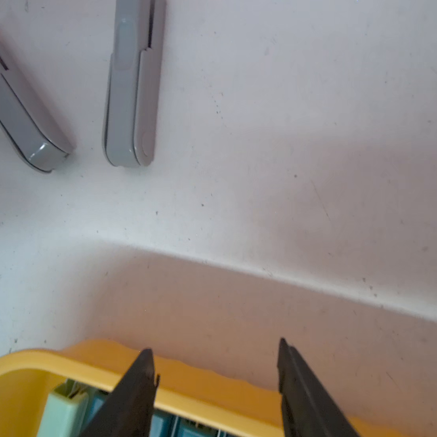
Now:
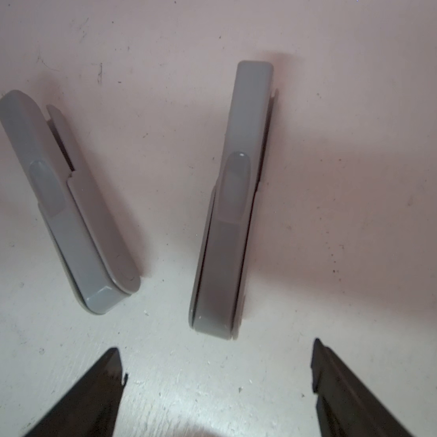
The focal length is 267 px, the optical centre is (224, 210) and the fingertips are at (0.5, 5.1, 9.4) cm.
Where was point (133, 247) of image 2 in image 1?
[64, 128]
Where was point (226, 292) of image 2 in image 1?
[125, 122]
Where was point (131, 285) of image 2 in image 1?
[64, 146]
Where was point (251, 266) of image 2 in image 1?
[155, 121]
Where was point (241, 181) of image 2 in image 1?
[128, 39]
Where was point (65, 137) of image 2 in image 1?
[1, 51]
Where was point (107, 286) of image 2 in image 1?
[44, 143]
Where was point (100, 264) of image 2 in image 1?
[36, 128]
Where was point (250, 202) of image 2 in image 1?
[137, 54]
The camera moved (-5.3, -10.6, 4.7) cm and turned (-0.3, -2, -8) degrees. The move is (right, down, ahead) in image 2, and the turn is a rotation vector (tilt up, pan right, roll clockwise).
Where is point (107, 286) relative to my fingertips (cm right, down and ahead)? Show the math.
Match in image 1: (44, 143)
Lens distortion: small
Without the rotation = (44, 143) rotated by (0.3, 2, 8) degrees = (68, 120)
Shift in y = 120 - 286 = -166 px
Pixels from centre = 120 - 210 = -90 px
Depth = (focal length · move down - pixels from centre · move ahead) / shift = (267 · (-10.6) - (-90) · 4.7) / (-166) = (-2830.2 - (-423)) / (-166) = -2407.2 / (-166) = 14.5 cm
Right of the camera ≈ -6.3 cm
Down from the camera ≈ 3.8 cm
Offset = (right, down, depth) - fingertips = (-6.3, 3.8, 14.5) - (0.5, 5.1, 9.4) = (-6.8, -1.3, 5.1) cm
Between the fingers? no
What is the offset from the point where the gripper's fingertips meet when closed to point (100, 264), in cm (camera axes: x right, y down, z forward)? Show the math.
Match in image 1: (36, 128)
Lens distortion: small
Without the rotation = (36, 128) rotated by (0.3, 2, 8) degrees = (62, 104)
Shift in y = 104 - 264 = -160 px
Pixels from centre = 104 - 210 = -106 px
Depth = (focal length · move down - pixels from centre · move ahead) / shift = (267 · (-10.6) - (-106) · 4.7) / (-160) = (-2830.2 - (-498.2)) / (-160) = -2332 / (-160) = 14.6 cm
Right of the camera ≈ -6.7 cm
Down from the camera ≈ 2.7 cm
Offset = (right, down, depth) - fingertips = (-6.7, 2.7, 14.6) - (0.5, 5.1, 9.4) = (-7.2, -2.4, 5.2) cm
Between the fingers? no
